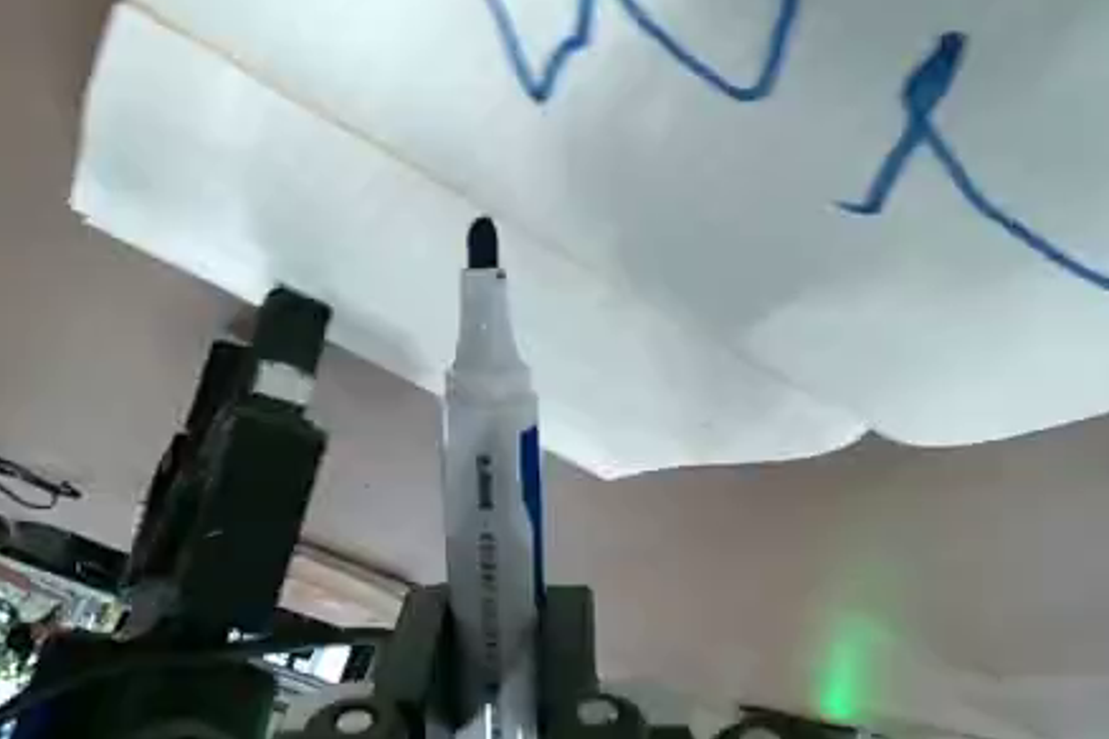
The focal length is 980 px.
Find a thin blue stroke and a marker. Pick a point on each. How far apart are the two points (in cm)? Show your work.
Thin blue stroke: pixel (930, 77), depth: about 15.1 cm
Marker: pixel (492, 441), depth: about 13.4 cm
Gap across the image: about 8.5 cm
Depth gap = 15.1 - 13.4 = 1.7 cm
Straight-line distance = sqrt(gap across the image^2 + depth gap^2) = sqrt(8.5^2 + 1.7^2) = 8.7 cm
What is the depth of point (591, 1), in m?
0.156
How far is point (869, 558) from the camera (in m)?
0.385
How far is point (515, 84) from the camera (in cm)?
18.0
